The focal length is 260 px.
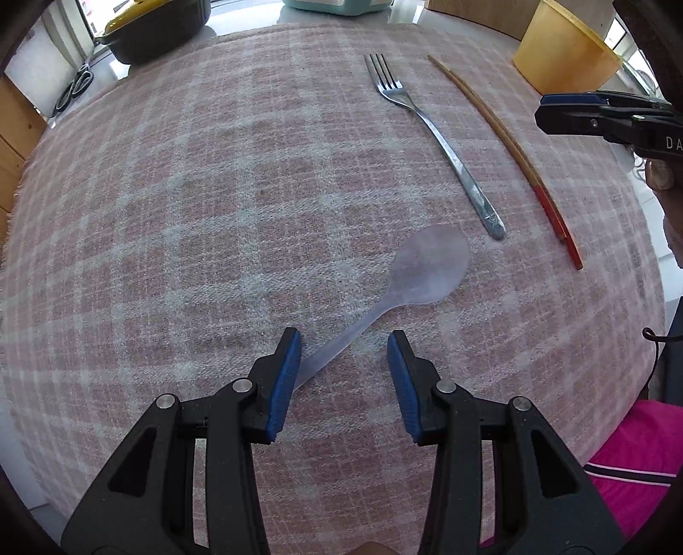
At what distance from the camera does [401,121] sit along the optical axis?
167mm

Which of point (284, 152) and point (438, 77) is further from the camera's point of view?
point (438, 77)

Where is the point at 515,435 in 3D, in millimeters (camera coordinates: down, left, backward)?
(47, -49, -51)

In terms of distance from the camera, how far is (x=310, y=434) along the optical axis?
0.114 meters

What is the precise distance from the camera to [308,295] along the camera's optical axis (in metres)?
0.132

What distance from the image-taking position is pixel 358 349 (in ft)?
0.416

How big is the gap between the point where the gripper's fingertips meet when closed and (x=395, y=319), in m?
0.029

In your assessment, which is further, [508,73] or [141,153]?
[508,73]

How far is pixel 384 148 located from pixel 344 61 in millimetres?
115

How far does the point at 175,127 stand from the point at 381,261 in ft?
0.607

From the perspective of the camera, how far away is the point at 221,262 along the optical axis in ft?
0.431

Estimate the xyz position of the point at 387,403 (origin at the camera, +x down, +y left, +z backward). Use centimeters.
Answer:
(6.8, -2.3, -12.1)

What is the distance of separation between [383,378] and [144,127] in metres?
0.259

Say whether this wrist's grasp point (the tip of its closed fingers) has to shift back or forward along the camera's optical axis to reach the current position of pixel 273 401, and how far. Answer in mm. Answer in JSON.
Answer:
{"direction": "back", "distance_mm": 57}

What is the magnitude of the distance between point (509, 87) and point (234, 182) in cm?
31.3

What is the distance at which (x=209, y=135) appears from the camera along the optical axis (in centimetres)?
15.1

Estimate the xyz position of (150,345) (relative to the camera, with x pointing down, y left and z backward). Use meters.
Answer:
(0.043, 0.109, -0.115)

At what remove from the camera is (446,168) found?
6.27 inches

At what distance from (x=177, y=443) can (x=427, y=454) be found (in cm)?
12.4

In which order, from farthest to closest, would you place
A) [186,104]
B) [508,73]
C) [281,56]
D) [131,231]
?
1. [508,73]
2. [281,56]
3. [186,104]
4. [131,231]

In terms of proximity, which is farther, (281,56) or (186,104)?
(281,56)

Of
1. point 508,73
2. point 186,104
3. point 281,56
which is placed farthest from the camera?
point 508,73

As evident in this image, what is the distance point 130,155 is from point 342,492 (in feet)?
0.901

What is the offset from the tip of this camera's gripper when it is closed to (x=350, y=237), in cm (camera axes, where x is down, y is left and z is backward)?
(-5.2, -0.5, -1.0)

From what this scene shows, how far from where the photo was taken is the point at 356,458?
112mm

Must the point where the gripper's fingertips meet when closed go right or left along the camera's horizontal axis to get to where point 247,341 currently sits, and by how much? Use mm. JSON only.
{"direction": "left", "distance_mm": 47}

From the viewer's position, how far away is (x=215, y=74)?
0.557ft
